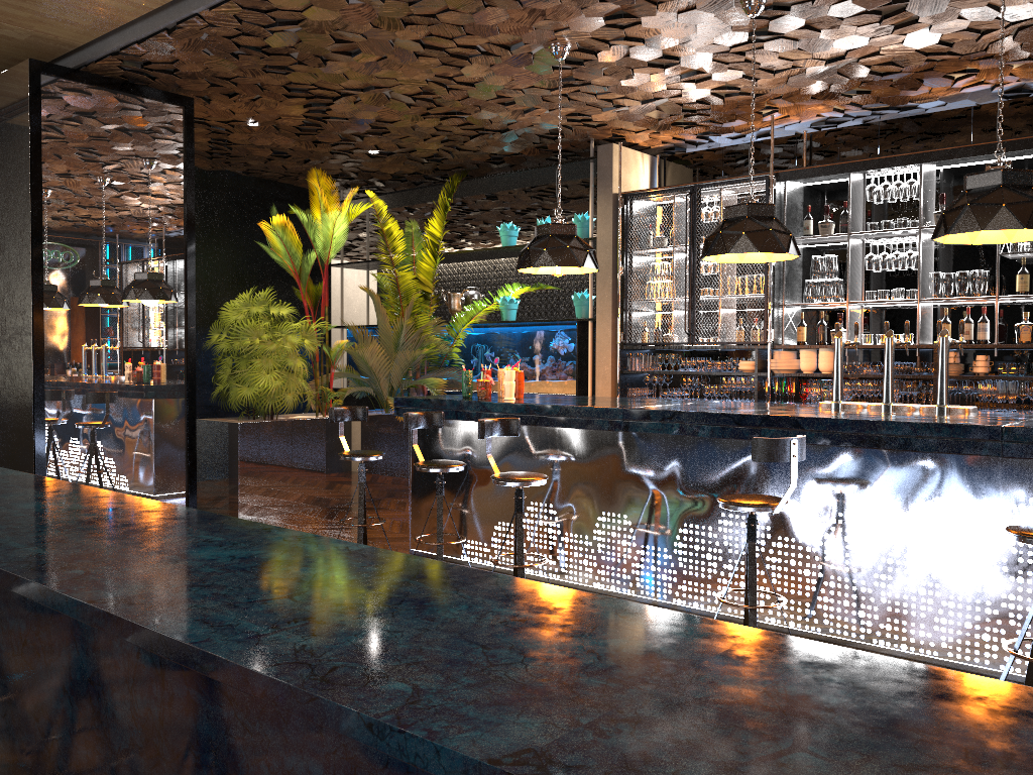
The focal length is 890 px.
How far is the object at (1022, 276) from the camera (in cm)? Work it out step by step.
Edges: (1023, 257), (1022, 295)
Actual size ≈ 28.4 cm
Size in the image = √((1023 - 1022)² + (295 - 257)²) = 38 px
Distance = focal length · actual size / size in the image = 890 · 28.4 / 38 = 665.2 cm
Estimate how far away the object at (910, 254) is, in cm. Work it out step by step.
Edges: (913, 238), (910, 270)
Actual size ≈ 26.0 cm
Size in the image = √((913 - 910)² + (270 - 238)²) = 32 px
Distance = focal length · actual size / size in the image = 890 · 26.0 / 32 = 723.1 cm
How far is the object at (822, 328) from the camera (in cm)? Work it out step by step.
Edges: (821, 312), (822, 345)
Actual size ≈ 28.6 cm
Size in the image = √((822 - 821)² + (345 - 312)²) = 33 px
Distance = focal length · actual size / size in the image = 890 · 28.6 / 33 = 771.3 cm
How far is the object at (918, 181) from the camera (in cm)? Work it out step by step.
Edges: (918, 168), (917, 200)
Actual size ≈ 25.6 cm
Size in the image = √((918 - 917)² + (200 - 168)²) = 32 px
Distance = focal length · actual size / size in the image = 890 · 25.6 / 32 = 712.0 cm
